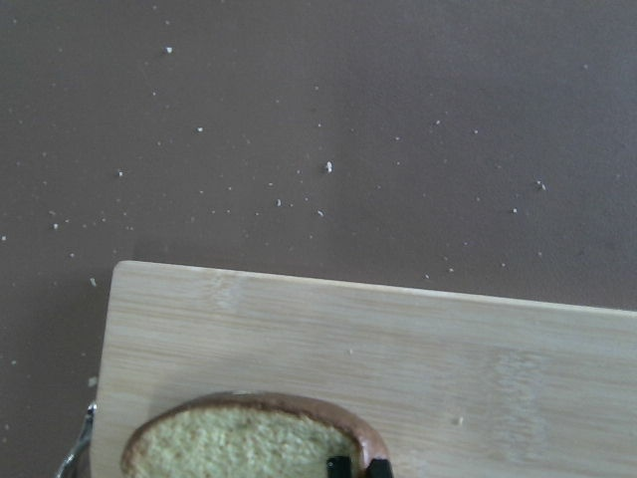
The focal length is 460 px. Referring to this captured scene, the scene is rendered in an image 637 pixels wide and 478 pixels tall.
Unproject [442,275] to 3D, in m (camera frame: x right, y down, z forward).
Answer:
(0.049, 0.015, 0.185)

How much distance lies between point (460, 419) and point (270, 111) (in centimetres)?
14.8

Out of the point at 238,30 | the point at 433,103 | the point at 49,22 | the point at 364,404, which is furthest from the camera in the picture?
the point at 49,22

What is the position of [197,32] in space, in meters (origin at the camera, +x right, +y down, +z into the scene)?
(-0.058, -0.097, 0.217)

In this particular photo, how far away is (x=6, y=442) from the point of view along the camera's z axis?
216 mm

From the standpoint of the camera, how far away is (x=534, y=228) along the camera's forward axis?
180 millimetres

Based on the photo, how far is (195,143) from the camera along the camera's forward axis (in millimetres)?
212

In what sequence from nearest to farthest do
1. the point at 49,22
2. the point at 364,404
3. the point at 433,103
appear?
1. the point at 364,404
2. the point at 433,103
3. the point at 49,22

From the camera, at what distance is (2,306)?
8.82 inches

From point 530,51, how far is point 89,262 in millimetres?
215

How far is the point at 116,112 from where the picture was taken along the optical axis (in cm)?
22.1

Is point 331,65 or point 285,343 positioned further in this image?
point 331,65

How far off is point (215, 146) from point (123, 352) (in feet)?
0.32

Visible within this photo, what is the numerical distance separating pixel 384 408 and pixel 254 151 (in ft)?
0.39

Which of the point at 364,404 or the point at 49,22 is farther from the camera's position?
the point at 49,22

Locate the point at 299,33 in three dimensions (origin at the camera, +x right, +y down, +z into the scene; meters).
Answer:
(-0.009, -0.092, 0.207)

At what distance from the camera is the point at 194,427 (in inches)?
6.49

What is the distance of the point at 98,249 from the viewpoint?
21.6 cm

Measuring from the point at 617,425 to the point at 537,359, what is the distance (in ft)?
0.11

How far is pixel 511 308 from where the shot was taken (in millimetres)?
165

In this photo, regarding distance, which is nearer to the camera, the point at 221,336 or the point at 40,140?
the point at 221,336

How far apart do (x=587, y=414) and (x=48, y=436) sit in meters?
0.23

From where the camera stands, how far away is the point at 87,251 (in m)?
0.22
